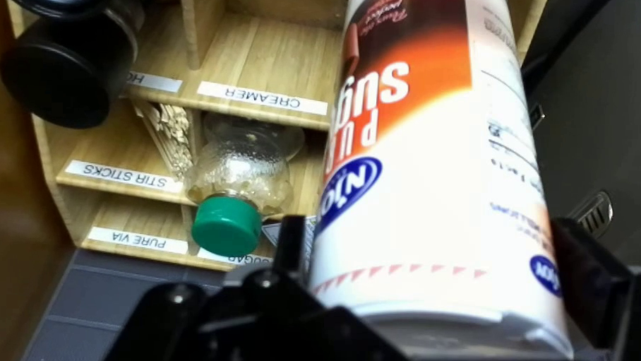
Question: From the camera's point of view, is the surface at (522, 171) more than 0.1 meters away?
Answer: yes

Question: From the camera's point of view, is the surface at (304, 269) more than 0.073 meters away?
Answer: yes

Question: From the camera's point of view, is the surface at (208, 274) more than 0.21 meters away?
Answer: yes

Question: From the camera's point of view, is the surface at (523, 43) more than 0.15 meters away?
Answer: yes

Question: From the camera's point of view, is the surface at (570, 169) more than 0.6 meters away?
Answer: no

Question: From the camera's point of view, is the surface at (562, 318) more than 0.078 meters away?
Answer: yes

